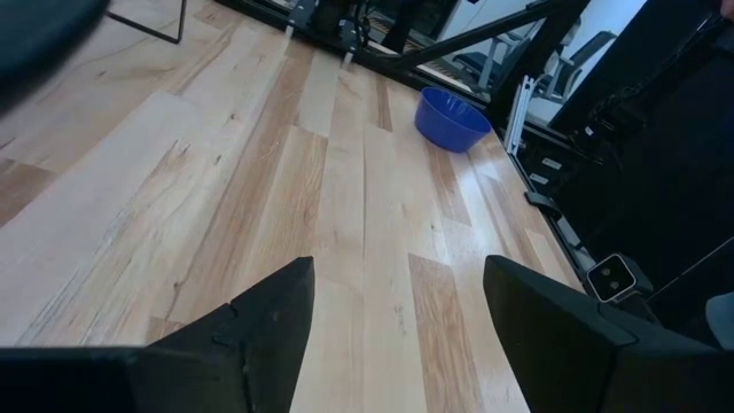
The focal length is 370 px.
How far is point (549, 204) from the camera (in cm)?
54.5
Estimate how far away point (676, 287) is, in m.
1.92
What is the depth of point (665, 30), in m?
2.19
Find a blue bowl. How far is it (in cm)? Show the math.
Location: (452, 124)
Endpoints: (419, 102), (477, 140)
Span in the image = √((477 − 419)² + (140 − 102)²) = 69 px
Real span ≈ 10.0 cm
Distance = focal length × real span ÷ span in the image = 370 × 10.0 ÷ 69 = 53.6 cm
